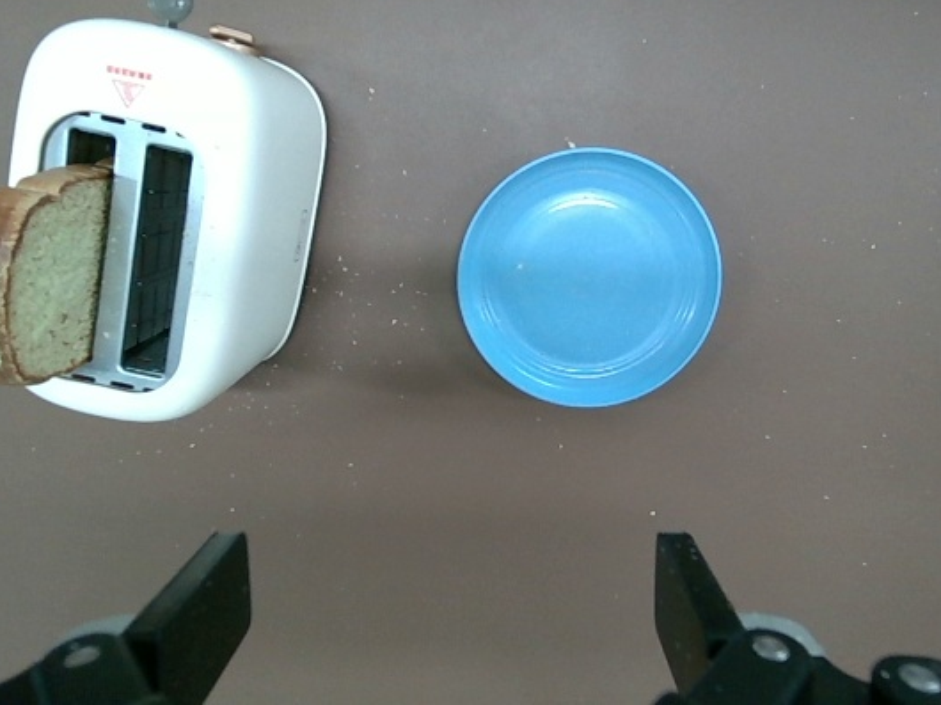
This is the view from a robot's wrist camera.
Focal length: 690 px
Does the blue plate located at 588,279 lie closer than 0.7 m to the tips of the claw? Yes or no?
yes
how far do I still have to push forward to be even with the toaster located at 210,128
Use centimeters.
Approx. 20.8 cm.
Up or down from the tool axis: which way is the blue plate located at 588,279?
Up.
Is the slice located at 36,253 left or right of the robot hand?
Left.
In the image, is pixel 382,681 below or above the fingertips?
Below.
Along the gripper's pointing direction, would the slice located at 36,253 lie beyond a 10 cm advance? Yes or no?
yes
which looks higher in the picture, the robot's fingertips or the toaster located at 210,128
The toaster located at 210,128.
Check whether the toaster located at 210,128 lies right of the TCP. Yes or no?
no
